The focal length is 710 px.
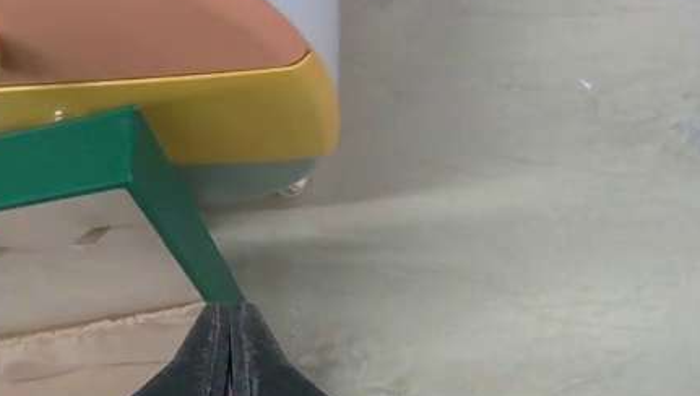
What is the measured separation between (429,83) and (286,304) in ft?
0.507

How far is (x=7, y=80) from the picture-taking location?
0.818ft

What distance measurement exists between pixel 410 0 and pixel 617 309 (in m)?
0.215

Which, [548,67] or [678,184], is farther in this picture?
[548,67]

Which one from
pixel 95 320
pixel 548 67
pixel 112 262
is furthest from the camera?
pixel 548 67

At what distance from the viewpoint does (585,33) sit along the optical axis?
1.420ft

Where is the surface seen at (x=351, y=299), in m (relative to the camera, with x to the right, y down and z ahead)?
(0.000, 0.057, 0.395)

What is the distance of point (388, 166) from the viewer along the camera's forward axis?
41.8 cm

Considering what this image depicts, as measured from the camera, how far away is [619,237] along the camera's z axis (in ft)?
1.295

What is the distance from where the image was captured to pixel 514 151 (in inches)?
16.31

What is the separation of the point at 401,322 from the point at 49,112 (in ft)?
0.704

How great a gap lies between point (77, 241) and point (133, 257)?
0.075 ft

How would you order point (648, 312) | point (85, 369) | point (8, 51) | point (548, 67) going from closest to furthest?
point (8, 51) → point (85, 369) → point (648, 312) → point (548, 67)

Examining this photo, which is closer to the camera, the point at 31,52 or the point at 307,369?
the point at 31,52

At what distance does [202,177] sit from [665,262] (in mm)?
241

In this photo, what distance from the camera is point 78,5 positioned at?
0.211 meters

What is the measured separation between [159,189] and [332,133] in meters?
0.105

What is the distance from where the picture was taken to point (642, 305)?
0.383 metres

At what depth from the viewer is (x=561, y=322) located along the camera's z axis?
38.3 cm

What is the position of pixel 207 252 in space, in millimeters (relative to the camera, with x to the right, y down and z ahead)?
(-53, 20, 257)

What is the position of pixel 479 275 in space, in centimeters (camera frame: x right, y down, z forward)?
(6.8, 4.2, 39.4)

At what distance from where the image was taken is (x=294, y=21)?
0.776ft

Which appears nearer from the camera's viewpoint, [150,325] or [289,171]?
[150,325]
